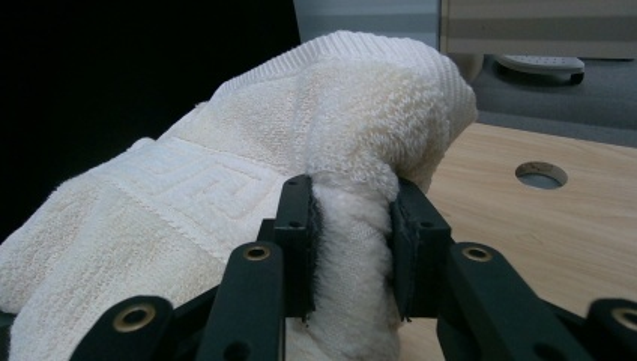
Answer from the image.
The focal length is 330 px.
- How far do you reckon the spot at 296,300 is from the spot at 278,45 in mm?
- 1426 millimeters.
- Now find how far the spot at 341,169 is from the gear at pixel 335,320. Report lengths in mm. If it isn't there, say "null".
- null
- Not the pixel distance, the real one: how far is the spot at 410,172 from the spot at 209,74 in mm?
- 1174 millimeters.
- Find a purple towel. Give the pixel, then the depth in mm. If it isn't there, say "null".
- null
